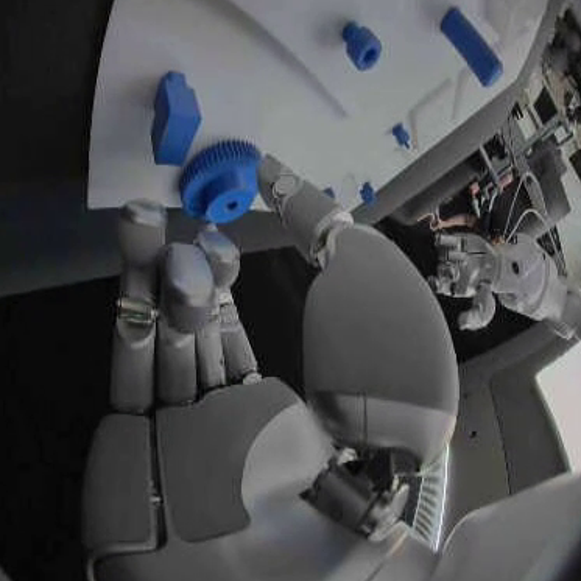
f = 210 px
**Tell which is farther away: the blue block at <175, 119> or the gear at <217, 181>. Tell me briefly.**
The gear, by depth.

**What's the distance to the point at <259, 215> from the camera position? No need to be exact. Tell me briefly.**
It's roughly 23 cm from the lens.

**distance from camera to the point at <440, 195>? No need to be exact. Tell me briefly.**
About 114 cm.

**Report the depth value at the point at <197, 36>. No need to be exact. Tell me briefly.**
Depth: 5 cm.

